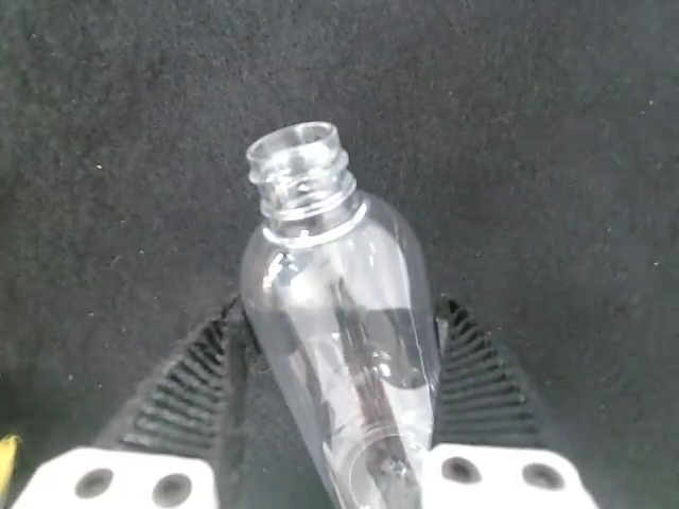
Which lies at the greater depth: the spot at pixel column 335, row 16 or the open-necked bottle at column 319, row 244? spot at pixel column 335, row 16
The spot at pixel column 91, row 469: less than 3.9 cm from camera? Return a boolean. false
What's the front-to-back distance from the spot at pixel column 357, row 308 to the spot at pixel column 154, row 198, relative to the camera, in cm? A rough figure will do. 4
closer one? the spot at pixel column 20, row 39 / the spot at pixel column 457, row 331 spot at pixel column 457, row 331
